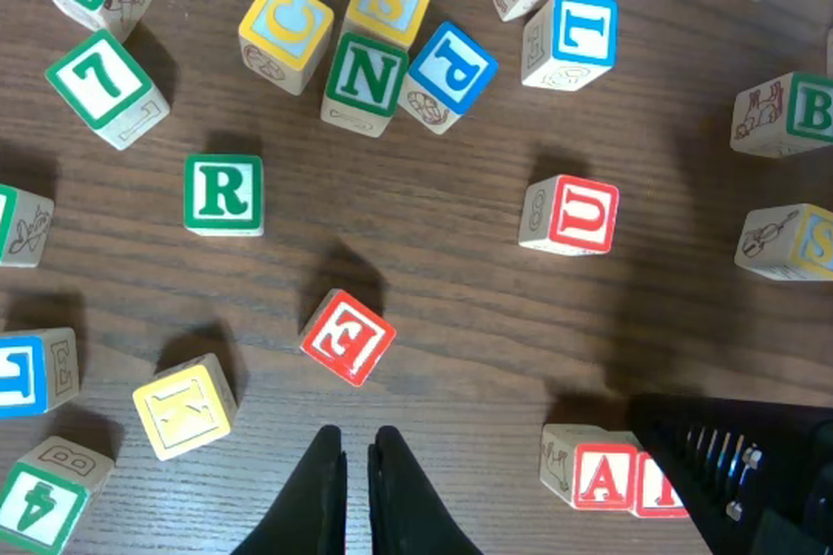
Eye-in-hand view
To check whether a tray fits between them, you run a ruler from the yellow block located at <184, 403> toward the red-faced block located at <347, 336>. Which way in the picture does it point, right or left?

Right.

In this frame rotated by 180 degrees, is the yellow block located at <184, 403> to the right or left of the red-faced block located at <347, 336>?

Right.

